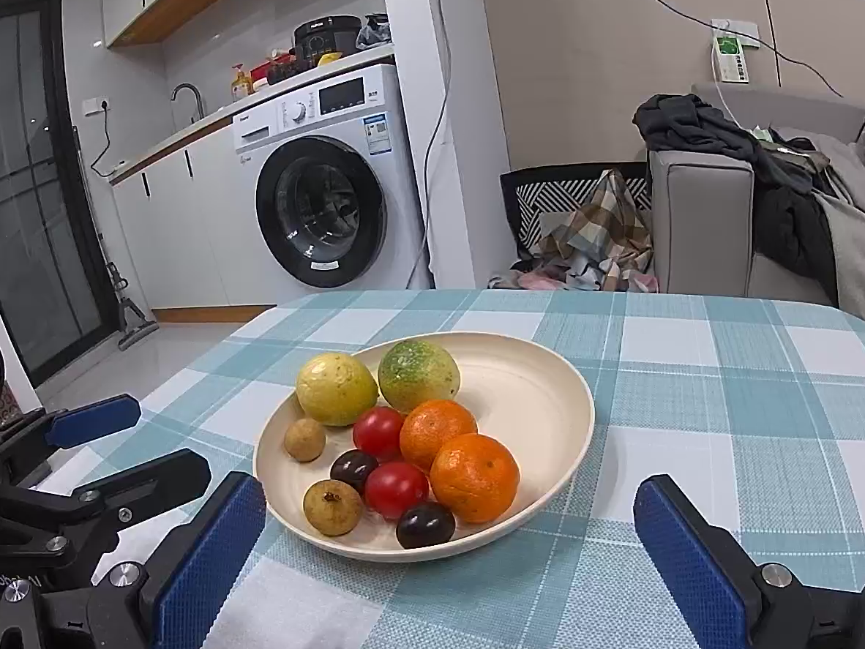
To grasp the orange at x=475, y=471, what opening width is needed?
The breadth of the orange at x=475, y=471 is about 4.1 centimetres.
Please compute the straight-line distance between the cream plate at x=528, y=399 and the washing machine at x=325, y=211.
The estimated distance from the washing machine at x=325, y=211 to the cream plate at x=528, y=399 is 151.5 centimetres.
